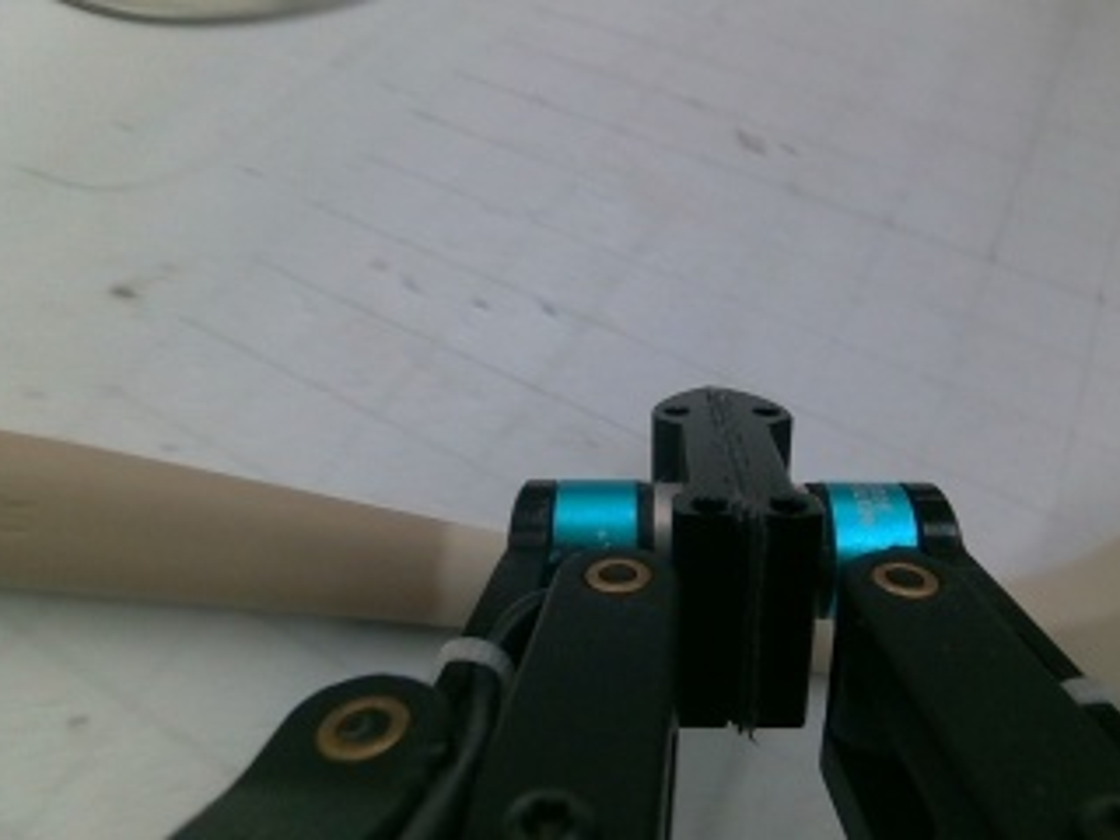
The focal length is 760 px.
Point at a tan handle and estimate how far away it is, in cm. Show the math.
Position in the image: (29, 512)
Edges: (188, 598), (202, 473)
Apparent size = √((202 − 188)² + (598 − 473)²) = 126 px
Actual size ≈ 1.9 cm
Depth = focal length × actual size / apparent size = 760 × 1.9 / 126 = 11.5 cm
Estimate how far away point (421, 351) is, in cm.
15.3
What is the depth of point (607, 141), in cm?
19.1
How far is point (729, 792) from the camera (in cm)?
11.0
